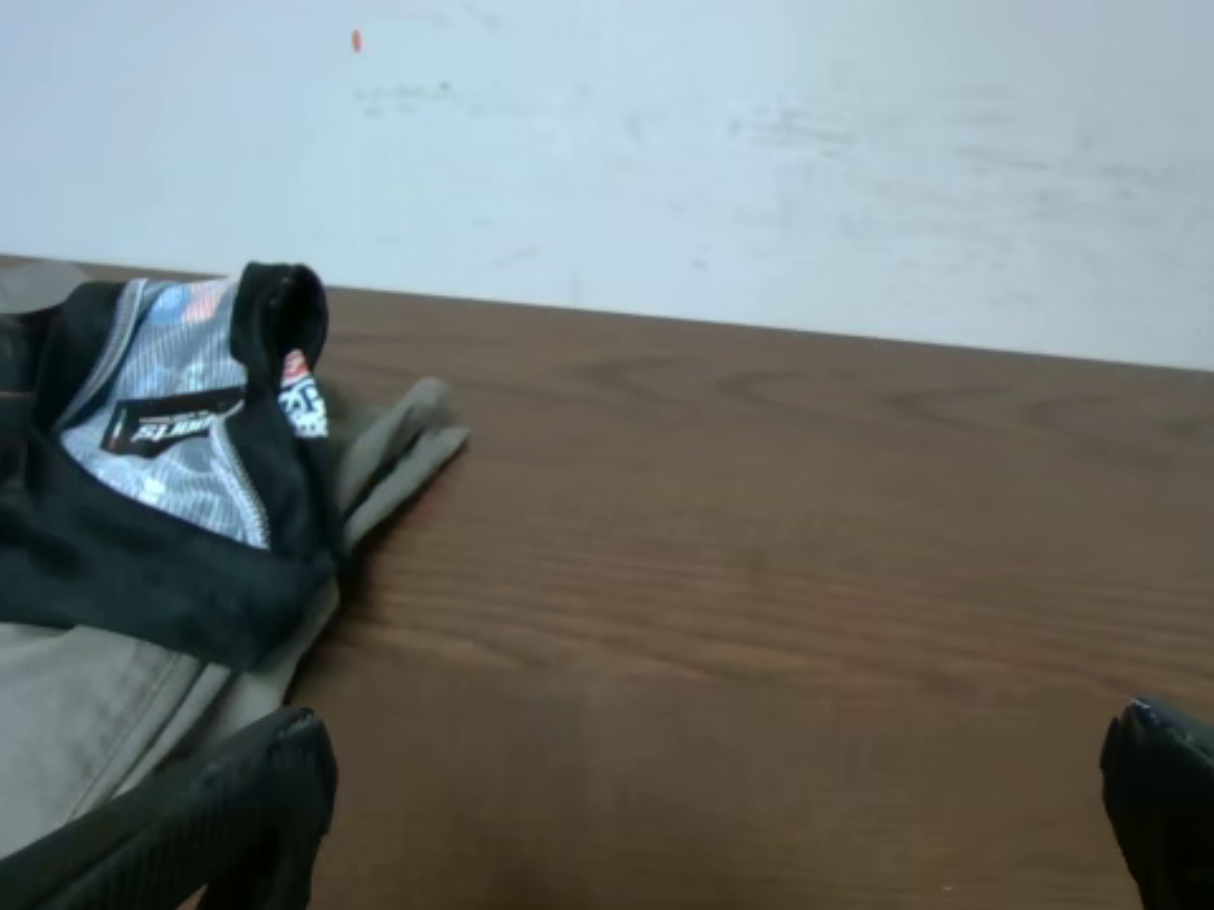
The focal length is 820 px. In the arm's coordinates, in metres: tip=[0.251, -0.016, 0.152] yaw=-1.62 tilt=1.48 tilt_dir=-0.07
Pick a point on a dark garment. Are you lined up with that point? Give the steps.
Dark garment: at (61, 547)
Spot straight below the gripper: below the picture
Gap right in the picture: about -0.181 m
Gap up in the picture: about 0.126 m
Picture right, in the arm's axes = (cos(yaw), sin(yaw)) = (cos(-1.62), sin(-1.62)) = (-0.049, -0.999)
Picture up, in the arm's axes = (-sin(yaw), cos(yaw)) = (0.999, -0.049)
Move = gap right * picture right + gap up * picture up = -0.181 * (-0.049, -0.999) + 0.126 * (0.999, -0.049) = (0.135, 0.175) m
Goal = tip + move = (0.251, -0.016) + (0.135, 0.175) = (0.386, 0.159) m
Distance to move = sqrt(0.135^2 + 0.175^2) = 0.221 m
Lined up (within 0.02 m)? 0.221 >= 0.02, so no
